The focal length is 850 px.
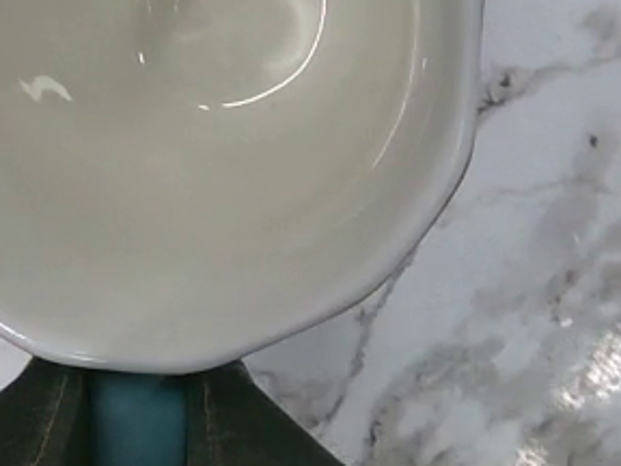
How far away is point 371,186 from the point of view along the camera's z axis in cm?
10.2

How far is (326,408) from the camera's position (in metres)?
0.252

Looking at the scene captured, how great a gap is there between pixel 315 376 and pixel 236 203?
0.492 ft

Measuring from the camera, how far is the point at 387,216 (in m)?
0.099

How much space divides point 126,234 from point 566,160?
183 millimetres

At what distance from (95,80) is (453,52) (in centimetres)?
4.9

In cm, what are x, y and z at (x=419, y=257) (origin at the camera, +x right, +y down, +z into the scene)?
(3.1, 0.7, 25.9)

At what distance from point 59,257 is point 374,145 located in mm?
43

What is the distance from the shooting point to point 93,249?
11.0 cm

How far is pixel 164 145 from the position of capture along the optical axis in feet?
0.378

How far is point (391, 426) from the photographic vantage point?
252 mm

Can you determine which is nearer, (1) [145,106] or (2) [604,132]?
(1) [145,106]

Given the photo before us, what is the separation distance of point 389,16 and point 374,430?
17.1 cm

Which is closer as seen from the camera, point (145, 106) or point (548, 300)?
point (145, 106)

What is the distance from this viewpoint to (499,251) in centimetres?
26.0

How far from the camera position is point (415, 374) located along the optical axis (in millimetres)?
254

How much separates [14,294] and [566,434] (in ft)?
0.632

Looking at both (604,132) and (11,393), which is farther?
(604,132)

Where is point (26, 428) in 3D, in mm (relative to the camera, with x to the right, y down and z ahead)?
(-31, 21, 88)

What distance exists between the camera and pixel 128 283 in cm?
10.8

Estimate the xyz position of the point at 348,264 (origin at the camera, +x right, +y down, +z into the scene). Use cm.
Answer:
(0.4, 0.4, 10.1)
